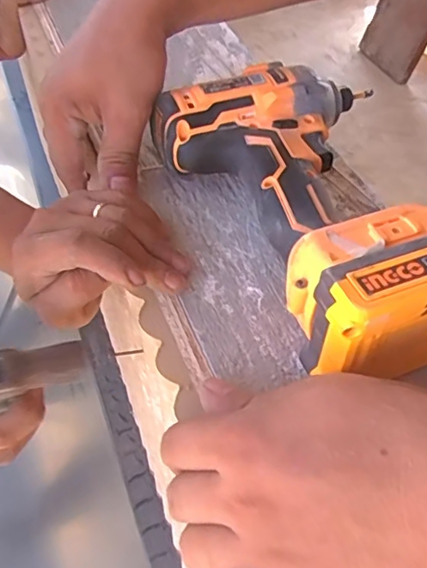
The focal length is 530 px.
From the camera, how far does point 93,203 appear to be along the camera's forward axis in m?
0.329

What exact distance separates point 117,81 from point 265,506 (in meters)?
0.266

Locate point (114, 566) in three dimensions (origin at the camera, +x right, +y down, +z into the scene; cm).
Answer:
(-26.6, 76.3, 143.0)

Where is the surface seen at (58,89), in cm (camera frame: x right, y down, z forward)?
(-10.2, -12.8, 35.3)

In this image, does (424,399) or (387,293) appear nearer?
(424,399)

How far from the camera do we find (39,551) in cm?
139.5

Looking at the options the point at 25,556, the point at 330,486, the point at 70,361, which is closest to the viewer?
the point at 330,486

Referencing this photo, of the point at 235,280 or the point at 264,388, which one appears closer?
the point at 264,388

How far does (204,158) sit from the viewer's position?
34.9 centimetres

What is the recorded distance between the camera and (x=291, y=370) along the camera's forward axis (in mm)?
287

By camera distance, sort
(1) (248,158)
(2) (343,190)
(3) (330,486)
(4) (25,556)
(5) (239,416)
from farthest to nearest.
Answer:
(4) (25,556) → (2) (343,190) → (1) (248,158) → (5) (239,416) → (3) (330,486)

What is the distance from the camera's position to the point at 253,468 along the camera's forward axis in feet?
0.674

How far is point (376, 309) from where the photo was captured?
22.1 centimetres

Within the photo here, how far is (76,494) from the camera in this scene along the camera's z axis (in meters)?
1.512

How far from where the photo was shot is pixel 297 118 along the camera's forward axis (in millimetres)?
358

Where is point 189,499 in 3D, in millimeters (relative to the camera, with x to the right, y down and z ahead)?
(-10, 93, 228)

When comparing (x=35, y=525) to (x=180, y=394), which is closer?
(x=180, y=394)

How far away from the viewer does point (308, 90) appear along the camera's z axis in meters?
0.360

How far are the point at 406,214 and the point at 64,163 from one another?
233mm

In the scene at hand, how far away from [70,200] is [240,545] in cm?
22.5

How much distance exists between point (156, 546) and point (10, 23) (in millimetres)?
587

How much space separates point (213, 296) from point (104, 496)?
1.402 m

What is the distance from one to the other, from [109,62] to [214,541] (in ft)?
0.926
